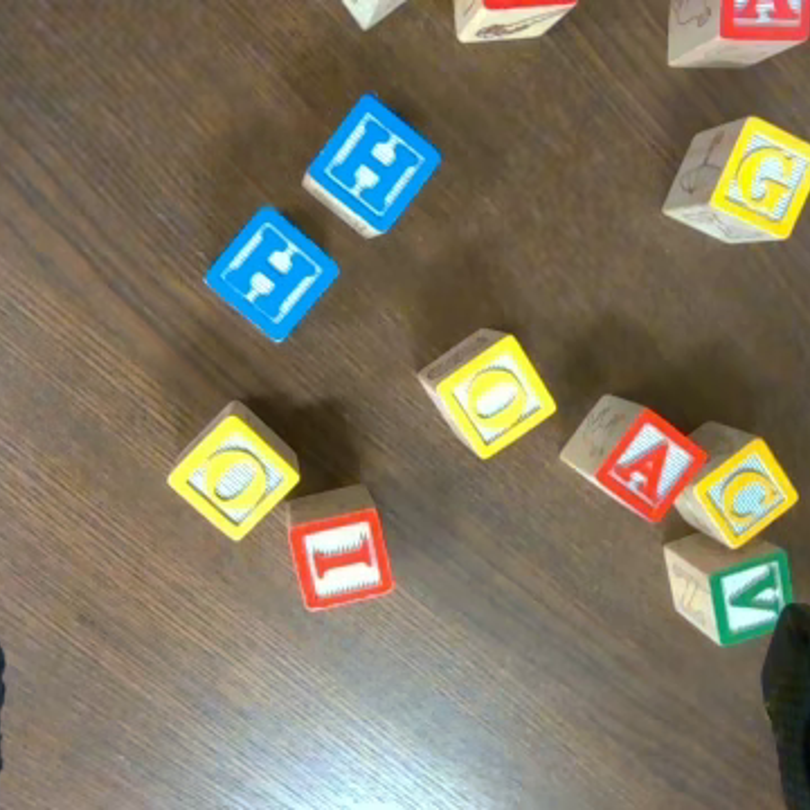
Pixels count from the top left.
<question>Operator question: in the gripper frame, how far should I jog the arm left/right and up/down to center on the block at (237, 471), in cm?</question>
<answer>3.8 cm to the left, 4.7 cm down.</answer>
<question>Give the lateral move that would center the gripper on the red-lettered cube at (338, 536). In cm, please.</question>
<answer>0.7 cm to the left.</answer>
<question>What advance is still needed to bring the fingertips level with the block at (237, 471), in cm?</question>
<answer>Approximately 12.7 cm.</answer>
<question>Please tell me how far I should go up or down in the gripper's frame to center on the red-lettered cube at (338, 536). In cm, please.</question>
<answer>7.0 cm down.</answer>
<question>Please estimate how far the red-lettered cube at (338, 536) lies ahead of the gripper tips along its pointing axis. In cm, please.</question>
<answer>Approximately 12.3 cm.</answer>
